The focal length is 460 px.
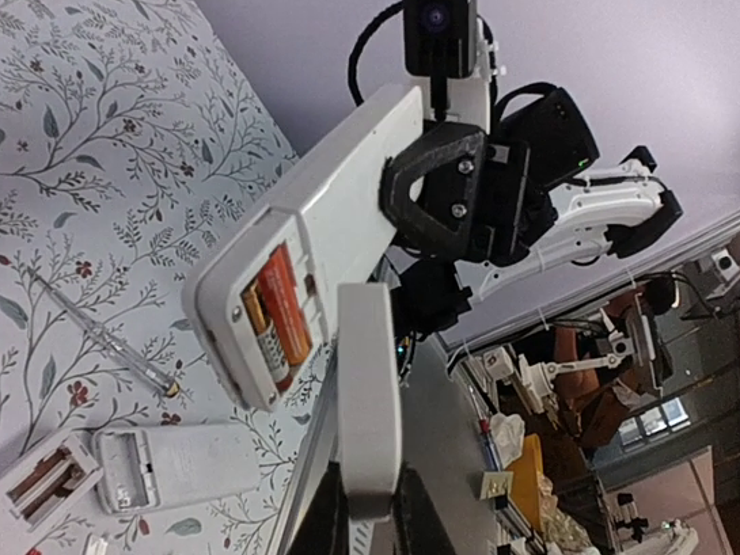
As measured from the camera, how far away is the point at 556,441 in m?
3.727

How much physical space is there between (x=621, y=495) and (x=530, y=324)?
3.192 metres

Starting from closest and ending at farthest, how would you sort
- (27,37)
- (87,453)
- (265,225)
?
(265,225), (87,453), (27,37)

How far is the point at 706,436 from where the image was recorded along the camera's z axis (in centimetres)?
368.8

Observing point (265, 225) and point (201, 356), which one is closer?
point (265, 225)

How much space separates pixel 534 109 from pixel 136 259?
30.9 cm

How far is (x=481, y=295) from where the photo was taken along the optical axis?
536 millimetres

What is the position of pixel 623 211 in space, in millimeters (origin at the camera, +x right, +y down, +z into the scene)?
(259, -65, 421)

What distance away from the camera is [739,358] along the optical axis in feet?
12.115

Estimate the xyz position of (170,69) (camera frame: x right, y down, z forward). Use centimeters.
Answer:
(-22.9, -23.5, 45.9)

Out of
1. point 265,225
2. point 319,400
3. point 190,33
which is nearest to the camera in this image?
point 265,225

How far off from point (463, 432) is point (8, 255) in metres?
0.748

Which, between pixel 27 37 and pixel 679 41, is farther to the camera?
pixel 679 41

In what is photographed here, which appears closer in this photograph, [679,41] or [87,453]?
[87,453]

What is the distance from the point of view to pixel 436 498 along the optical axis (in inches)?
23.10

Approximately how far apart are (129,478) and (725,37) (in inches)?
36.40

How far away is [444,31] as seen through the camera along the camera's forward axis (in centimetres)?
20.2

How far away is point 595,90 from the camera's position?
611mm

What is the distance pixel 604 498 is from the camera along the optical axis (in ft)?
9.326

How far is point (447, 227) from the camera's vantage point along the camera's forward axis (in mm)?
212

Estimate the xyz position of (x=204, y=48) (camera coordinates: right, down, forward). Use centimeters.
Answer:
(-22.6, -30.9, 54.8)

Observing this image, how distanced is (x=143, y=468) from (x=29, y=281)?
0.443 feet
